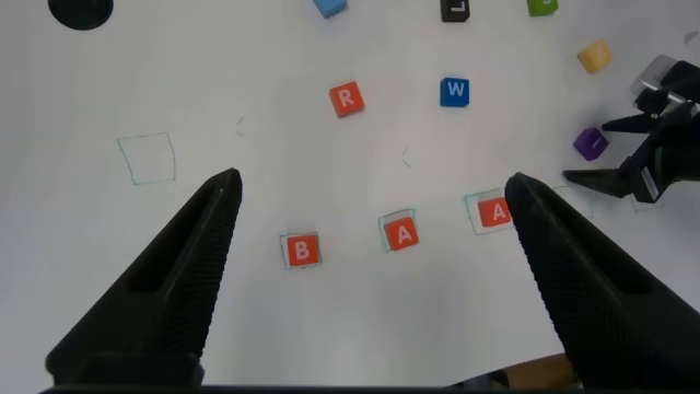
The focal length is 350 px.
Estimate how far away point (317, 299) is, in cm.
37.9
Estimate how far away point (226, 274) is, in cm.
36.5
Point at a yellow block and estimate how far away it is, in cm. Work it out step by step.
Position in the image: (594, 55)
Opposite edges: (588, 44), (602, 68)
Apparent size = √((602 - 588)² + (68 - 44)²) = 28 px
Actual size ≈ 3.5 cm
Depth = focal length · actual size / apparent size = 350 · 3.5 / 28 = 43.8 cm
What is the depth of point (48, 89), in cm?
34.6
